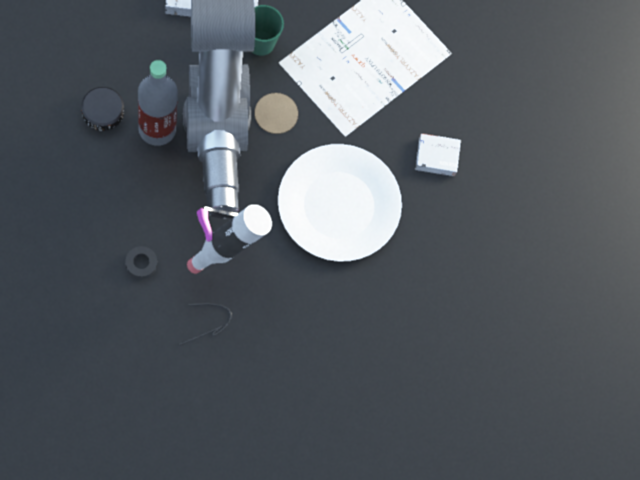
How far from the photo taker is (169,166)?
354.8 centimetres

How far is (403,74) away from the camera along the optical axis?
3660mm

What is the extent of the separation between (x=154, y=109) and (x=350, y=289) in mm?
528

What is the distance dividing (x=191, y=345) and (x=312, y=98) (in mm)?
581

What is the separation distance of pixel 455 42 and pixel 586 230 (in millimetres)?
484

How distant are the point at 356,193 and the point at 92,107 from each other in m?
0.558

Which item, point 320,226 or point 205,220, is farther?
point 320,226

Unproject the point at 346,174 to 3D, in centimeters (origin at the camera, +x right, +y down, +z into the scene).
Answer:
(5.4, -13.3, 357.4)

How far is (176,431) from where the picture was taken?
3.379 metres

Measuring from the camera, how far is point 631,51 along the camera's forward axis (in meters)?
3.726

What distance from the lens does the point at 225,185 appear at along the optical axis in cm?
333.3

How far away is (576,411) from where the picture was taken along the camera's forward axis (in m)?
3.466

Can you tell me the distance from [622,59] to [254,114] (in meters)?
0.791

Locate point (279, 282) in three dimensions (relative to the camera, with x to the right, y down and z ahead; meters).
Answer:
(-0.080, 0.084, 3.493)

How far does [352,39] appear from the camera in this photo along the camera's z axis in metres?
3.674

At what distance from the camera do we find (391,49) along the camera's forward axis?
12.058 ft

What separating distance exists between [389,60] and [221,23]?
0.547 meters

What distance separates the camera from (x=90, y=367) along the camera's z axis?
133.98 inches

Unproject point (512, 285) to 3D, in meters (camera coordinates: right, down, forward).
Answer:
(0.386, 0.091, 3.536)

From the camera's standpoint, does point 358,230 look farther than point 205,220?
Yes
